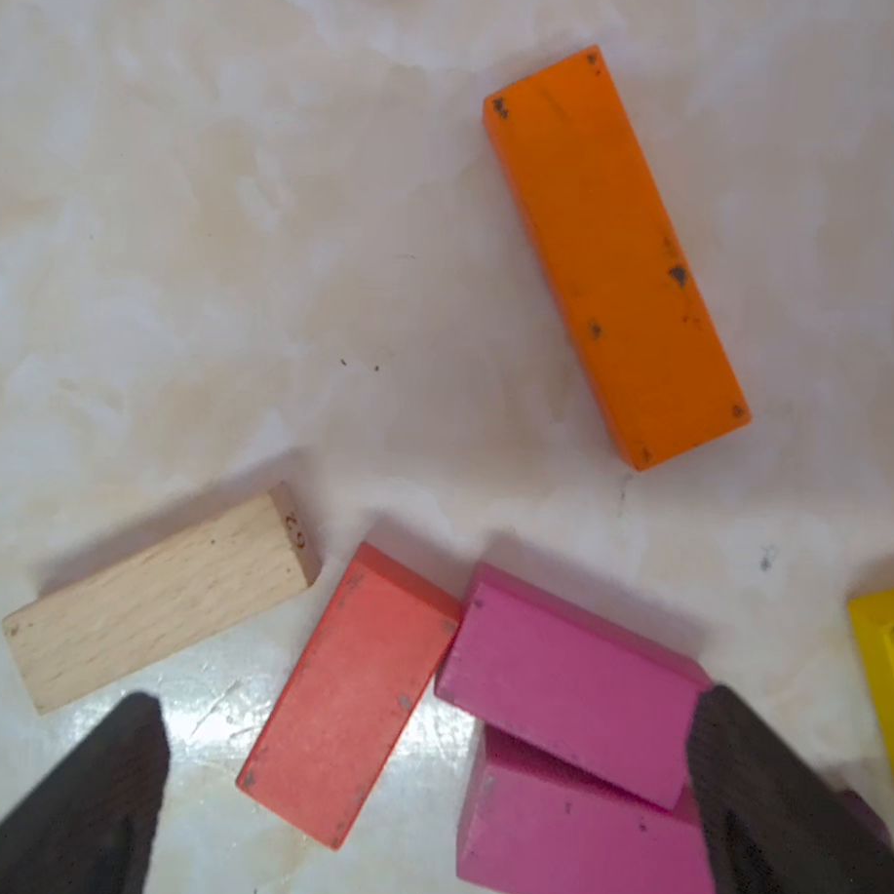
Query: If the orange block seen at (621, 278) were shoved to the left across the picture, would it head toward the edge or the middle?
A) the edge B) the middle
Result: B) the middle
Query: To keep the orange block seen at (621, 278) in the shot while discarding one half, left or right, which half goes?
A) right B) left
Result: B) left
